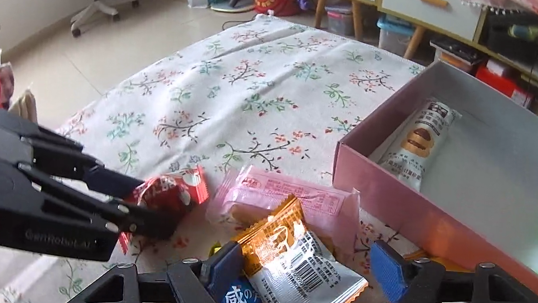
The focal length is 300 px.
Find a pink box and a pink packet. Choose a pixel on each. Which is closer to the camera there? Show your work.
Pink box: pixel (503, 182), depth: about 24.1 cm
Pink packet: pixel (247, 195), depth: about 18.5 cm
Compare the depths: 18.5 < 24.1
Answer: pink packet
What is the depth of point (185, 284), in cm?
7.7
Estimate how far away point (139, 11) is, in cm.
158.4
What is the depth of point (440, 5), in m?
0.827
